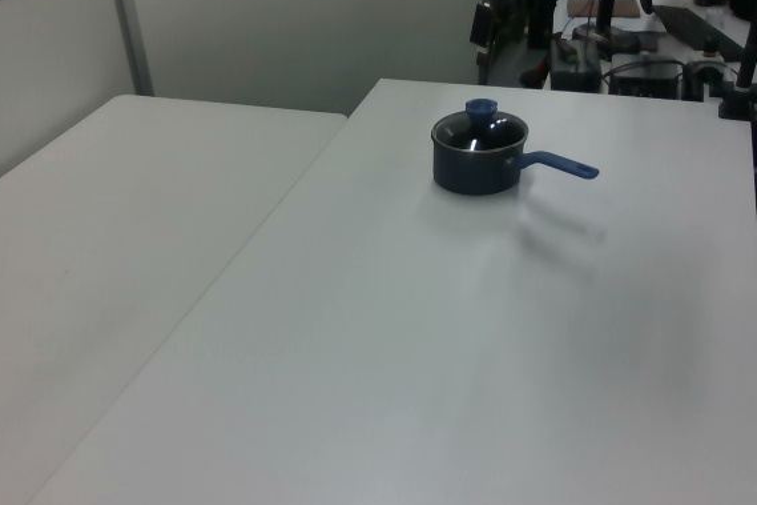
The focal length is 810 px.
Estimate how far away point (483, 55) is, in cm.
121.1
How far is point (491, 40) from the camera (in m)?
1.189
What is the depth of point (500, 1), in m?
1.159
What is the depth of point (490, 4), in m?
1.157
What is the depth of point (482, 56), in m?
1.214
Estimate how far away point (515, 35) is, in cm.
127.3
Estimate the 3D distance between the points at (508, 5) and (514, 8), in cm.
0.9
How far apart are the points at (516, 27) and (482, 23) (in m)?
0.127
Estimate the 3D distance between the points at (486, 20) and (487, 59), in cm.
7.4
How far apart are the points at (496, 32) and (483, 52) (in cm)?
3.4
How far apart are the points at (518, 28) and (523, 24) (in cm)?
1.2
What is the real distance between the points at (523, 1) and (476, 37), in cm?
8.9
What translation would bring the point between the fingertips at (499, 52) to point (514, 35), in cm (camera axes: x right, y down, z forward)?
2.6, -3.2, 1.7
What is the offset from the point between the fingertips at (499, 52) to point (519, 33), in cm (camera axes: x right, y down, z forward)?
3.3, -3.2, 0.9
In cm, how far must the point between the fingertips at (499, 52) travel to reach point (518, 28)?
4.9
